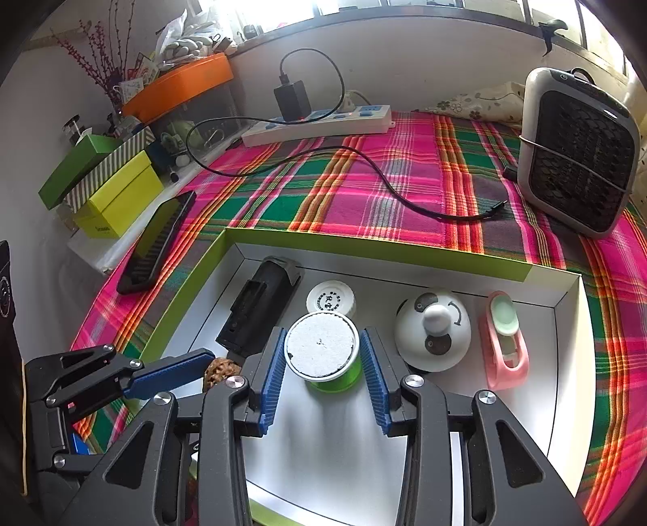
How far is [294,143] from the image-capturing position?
34.7 cm

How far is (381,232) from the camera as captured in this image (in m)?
0.181

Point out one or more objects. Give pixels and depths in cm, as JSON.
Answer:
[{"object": "small white cap", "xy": [330, 300], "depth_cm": 13.3}, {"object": "black oblong case", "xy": [259, 308], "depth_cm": 14.0}, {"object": "green white-capped tub", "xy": [324, 351], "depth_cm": 10.3}]

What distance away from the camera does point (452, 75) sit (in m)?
0.290

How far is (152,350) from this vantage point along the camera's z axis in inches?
4.89

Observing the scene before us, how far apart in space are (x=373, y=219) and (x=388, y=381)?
14.0 centimetres

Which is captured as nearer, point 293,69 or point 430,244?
point 430,244

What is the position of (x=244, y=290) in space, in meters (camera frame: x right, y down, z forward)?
(-0.047, 0.011, 0.148)

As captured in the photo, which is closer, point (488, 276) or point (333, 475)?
point (333, 475)

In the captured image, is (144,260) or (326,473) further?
(144,260)

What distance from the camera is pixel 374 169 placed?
0.242 metres

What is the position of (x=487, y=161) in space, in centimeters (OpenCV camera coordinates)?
(19.1, -12.6, 21.8)

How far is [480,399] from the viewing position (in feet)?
0.202

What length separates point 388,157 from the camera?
253 mm

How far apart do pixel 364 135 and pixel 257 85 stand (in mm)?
346

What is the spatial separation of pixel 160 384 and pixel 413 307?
14.2 centimetres

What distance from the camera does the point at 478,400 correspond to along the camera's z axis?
0.061 m

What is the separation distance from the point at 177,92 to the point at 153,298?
402mm
